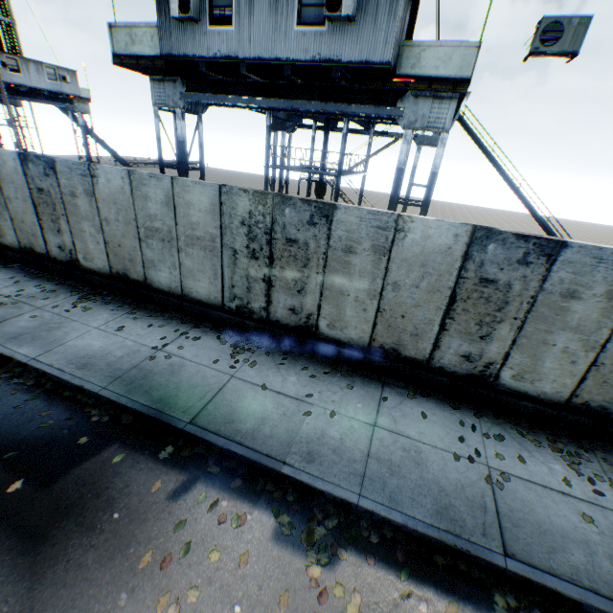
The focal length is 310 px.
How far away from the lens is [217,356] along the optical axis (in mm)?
6801

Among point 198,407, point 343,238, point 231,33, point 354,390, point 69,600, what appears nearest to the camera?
point 69,600

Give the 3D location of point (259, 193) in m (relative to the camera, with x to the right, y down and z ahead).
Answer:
(-0.95, -2.25, 6.13)

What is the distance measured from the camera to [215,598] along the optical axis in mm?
3377

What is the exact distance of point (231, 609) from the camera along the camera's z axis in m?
3.31

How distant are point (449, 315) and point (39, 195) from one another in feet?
35.4

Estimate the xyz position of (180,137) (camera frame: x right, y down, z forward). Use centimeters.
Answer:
(-478, -641, 1162)

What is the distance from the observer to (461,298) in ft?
18.3

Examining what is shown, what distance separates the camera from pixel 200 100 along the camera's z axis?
35.2 ft

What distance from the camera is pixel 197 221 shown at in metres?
6.91

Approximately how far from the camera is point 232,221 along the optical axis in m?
6.60

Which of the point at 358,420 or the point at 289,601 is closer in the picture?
the point at 289,601

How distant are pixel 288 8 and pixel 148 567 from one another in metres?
11.4

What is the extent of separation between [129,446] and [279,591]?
304 centimetres

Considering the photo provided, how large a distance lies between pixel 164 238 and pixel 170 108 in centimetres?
699

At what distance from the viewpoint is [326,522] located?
4180mm

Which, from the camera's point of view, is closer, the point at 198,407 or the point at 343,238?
the point at 198,407

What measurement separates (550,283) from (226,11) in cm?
1028

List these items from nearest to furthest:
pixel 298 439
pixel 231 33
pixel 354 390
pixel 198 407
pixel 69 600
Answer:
pixel 69 600, pixel 298 439, pixel 198 407, pixel 354 390, pixel 231 33

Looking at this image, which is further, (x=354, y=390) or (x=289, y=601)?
(x=354, y=390)

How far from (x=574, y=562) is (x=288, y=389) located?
4.64 metres

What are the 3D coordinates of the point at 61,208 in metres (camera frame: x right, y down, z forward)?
(-6.59, -2.65, 8.26)

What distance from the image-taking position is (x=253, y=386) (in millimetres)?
6086
